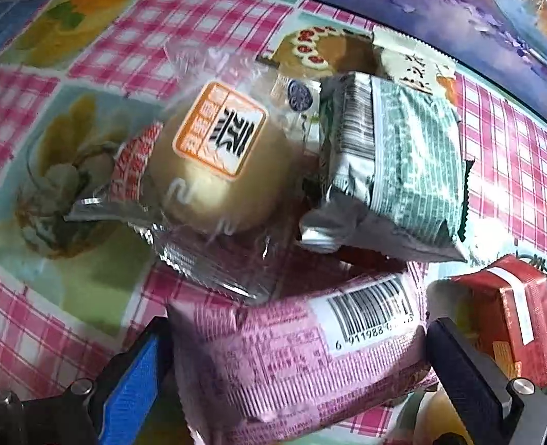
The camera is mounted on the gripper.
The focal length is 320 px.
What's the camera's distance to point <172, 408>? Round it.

11 cm

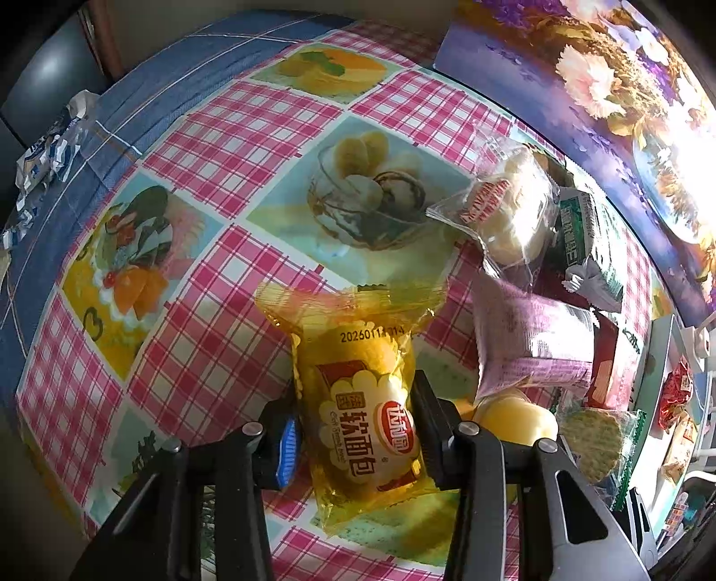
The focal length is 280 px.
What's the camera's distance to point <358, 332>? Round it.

9 cm

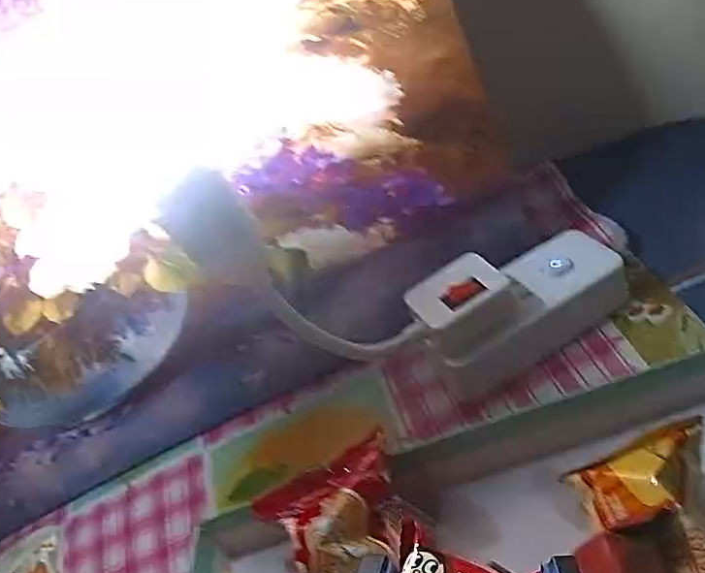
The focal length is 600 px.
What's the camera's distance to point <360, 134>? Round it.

32 cm

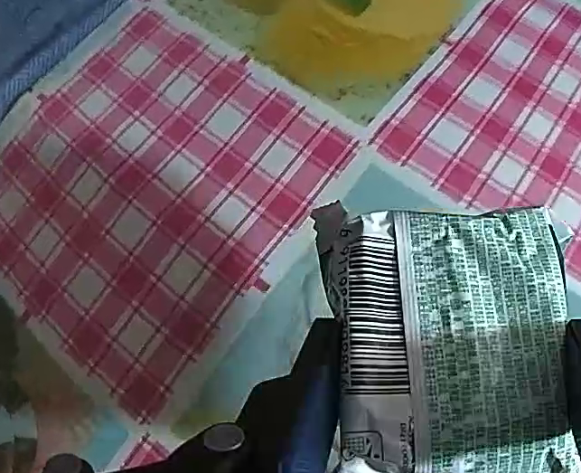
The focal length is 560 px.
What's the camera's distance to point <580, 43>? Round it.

21 cm

